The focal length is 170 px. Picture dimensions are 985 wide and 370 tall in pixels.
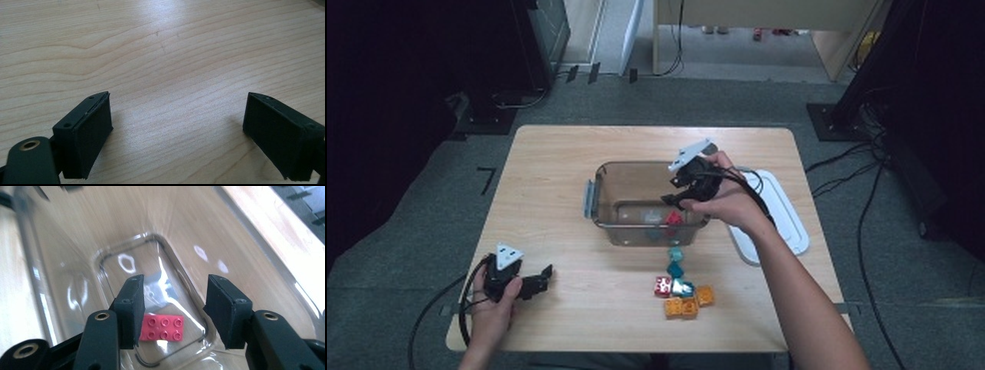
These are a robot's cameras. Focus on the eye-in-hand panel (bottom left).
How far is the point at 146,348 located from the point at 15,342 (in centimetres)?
16.2

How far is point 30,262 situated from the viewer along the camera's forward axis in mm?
246

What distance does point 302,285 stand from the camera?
0.869 feet

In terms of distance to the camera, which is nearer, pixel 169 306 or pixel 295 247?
pixel 169 306

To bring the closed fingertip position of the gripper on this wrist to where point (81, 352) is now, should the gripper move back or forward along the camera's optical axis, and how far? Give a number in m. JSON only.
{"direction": "back", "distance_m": 0.059}

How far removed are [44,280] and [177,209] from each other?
24.3 centimetres

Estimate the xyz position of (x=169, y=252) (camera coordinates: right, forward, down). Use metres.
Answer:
(0.013, 0.267, -0.041)

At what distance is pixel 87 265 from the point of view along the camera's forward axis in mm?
250

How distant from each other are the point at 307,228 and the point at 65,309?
17.03 inches

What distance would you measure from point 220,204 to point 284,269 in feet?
0.53

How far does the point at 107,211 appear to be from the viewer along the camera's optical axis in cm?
28.8

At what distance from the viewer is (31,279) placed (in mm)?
236

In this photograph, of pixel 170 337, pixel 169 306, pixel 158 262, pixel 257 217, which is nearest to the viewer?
pixel 170 337

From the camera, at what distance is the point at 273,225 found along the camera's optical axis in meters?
0.30

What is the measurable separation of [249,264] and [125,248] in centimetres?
20.3

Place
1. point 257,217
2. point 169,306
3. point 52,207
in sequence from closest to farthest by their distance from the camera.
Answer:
1. point 169,306
2. point 52,207
3. point 257,217

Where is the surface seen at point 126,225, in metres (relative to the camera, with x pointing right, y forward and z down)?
(-0.059, 0.280, -0.088)

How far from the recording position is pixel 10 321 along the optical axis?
215 mm

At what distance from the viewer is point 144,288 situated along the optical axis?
24.1 centimetres

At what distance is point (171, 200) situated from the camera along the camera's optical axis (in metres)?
0.31

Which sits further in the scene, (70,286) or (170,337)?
(70,286)

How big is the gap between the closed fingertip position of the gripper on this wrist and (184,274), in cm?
14.5

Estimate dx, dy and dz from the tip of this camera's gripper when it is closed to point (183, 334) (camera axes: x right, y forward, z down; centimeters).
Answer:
(2.0, 11.1, 6.9)

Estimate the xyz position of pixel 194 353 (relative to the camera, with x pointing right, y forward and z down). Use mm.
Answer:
(43, 216, 98)

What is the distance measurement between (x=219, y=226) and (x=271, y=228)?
0.325 feet

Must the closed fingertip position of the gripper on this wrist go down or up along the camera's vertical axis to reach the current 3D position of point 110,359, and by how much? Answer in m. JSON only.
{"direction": "down", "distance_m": 0.019}

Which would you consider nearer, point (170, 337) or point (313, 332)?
point (170, 337)
